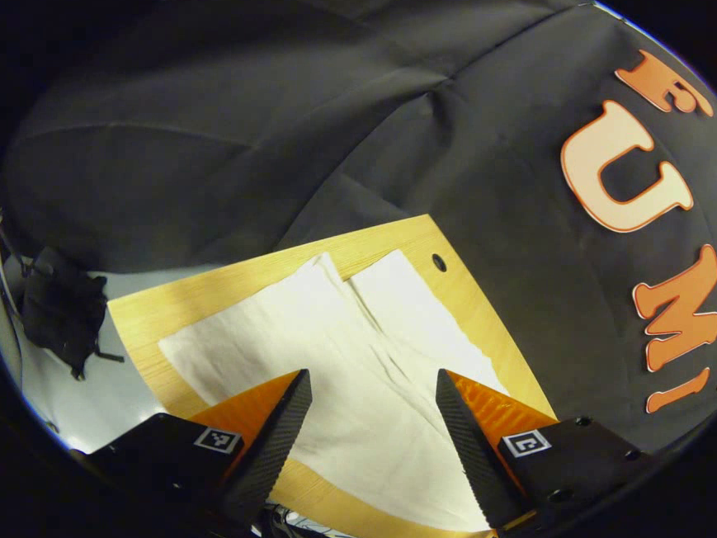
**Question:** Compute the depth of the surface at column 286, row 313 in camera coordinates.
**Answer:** Somewhere near 31.2 cm.

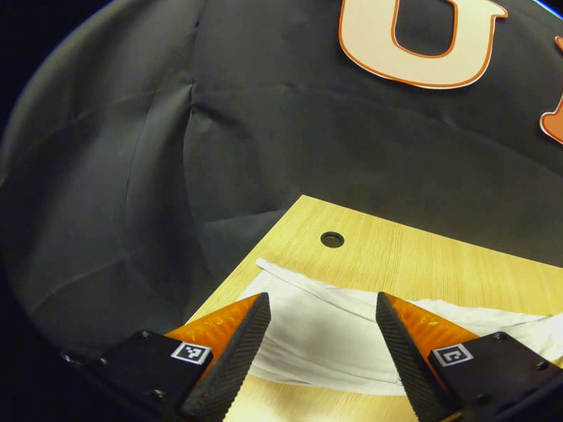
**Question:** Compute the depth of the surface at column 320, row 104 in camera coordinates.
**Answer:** Somewhere near 39.7 cm.

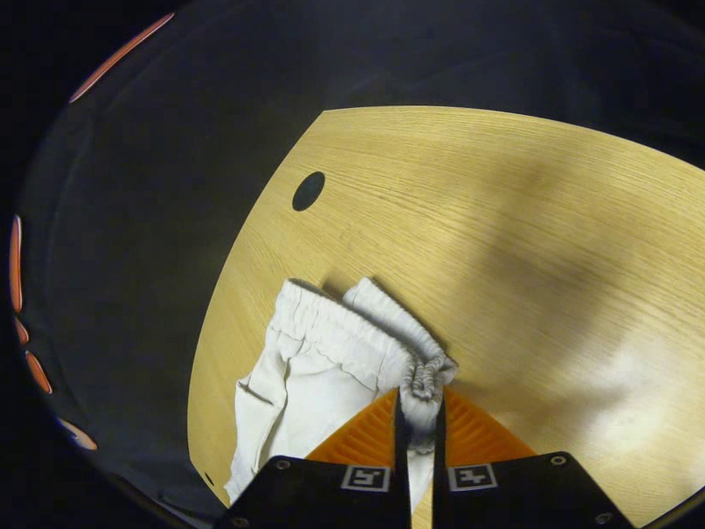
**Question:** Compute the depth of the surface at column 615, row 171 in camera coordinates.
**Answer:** Somewhere near 10.5 cm.

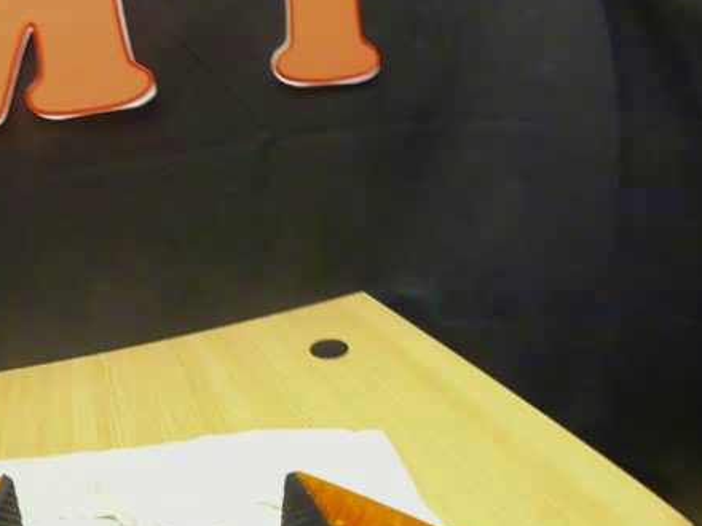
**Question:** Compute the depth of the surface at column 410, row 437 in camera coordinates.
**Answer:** Somewhere near 53.9 cm.

